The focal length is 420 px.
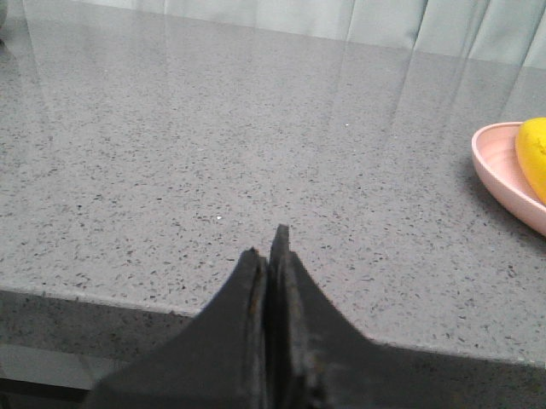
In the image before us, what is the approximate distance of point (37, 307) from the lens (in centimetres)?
18.1

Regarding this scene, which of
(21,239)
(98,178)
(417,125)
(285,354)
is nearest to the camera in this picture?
(285,354)

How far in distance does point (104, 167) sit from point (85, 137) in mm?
49

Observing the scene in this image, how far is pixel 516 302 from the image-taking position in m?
0.209

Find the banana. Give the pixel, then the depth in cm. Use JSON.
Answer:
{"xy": [533, 153], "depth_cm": 30.1}

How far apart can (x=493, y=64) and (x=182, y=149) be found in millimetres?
618

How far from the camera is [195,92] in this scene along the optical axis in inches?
16.44

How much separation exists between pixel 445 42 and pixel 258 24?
0.322 metres

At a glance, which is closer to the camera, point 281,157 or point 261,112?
point 281,157

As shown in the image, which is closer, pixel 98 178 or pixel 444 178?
pixel 98 178

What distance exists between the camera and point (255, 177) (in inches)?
11.23

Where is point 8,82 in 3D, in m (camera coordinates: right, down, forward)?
(-0.241, -0.094, 0.382)

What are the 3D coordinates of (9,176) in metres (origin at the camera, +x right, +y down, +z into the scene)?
(-0.158, -0.005, 0.252)

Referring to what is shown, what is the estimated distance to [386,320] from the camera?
0.188 m

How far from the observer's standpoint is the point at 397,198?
284 millimetres

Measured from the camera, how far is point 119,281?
0.623 feet

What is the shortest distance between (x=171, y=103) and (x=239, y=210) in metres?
0.177

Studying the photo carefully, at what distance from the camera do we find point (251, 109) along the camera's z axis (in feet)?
1.294
